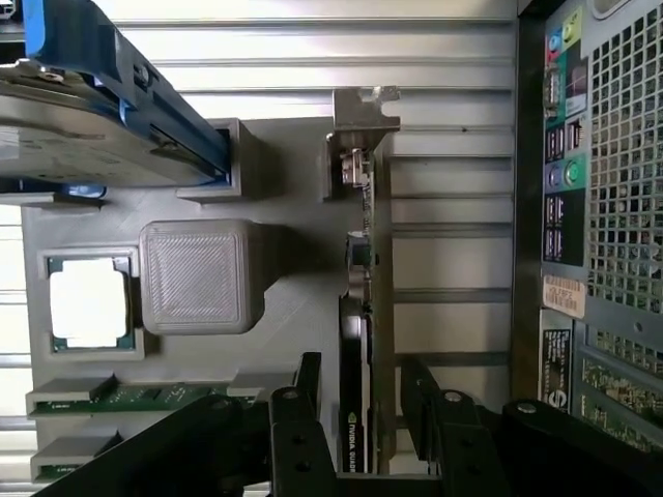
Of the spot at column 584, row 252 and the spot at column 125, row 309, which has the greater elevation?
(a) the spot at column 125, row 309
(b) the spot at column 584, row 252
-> (b)
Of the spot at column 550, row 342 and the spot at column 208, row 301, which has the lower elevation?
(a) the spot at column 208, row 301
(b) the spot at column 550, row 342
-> (b)
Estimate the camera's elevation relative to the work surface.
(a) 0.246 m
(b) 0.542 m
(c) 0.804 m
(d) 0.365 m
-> (a)
